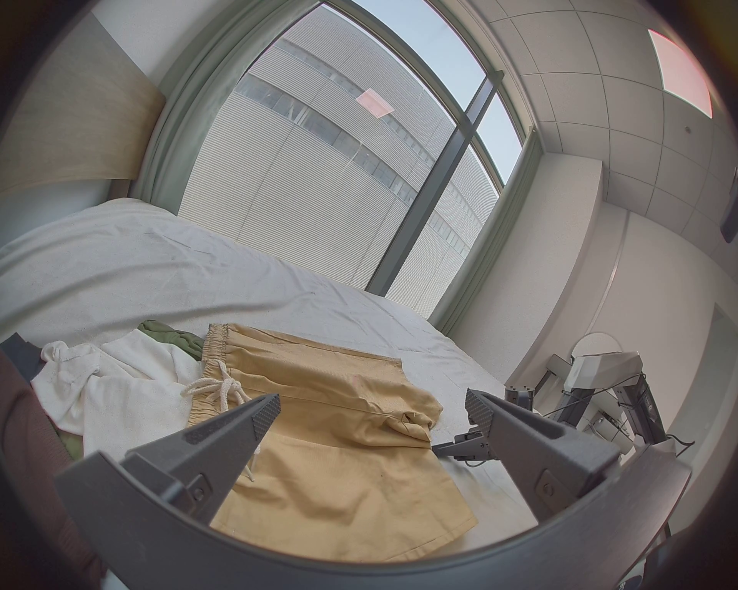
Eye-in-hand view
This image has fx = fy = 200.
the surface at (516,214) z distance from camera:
1787 millimetres
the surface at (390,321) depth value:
954 millimetres
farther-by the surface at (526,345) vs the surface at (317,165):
482 millimetres
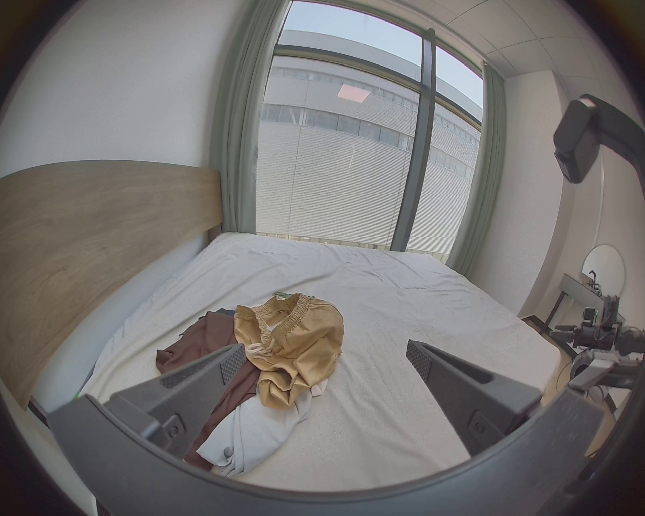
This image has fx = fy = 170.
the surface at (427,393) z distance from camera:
346 millimetres
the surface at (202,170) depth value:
853 millimetres
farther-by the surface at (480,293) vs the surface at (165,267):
346 millimetres
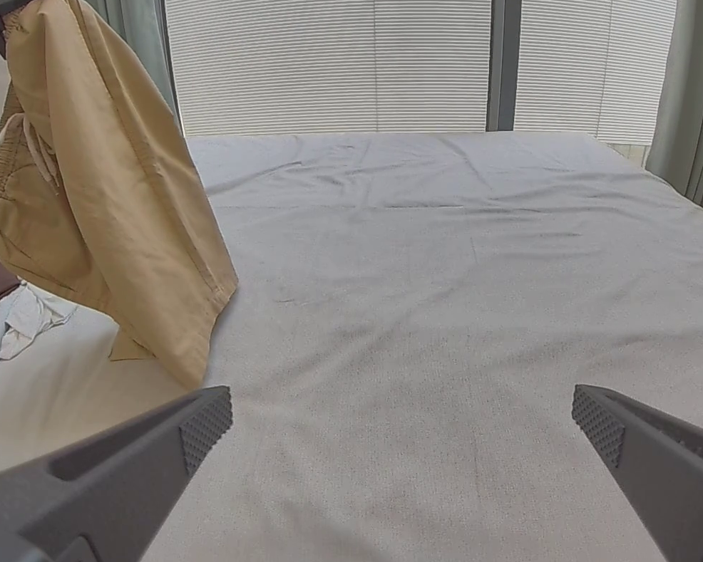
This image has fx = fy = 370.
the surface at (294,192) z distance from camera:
859 millimetres
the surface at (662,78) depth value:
1028 millimetres
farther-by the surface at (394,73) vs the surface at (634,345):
937 millimetres
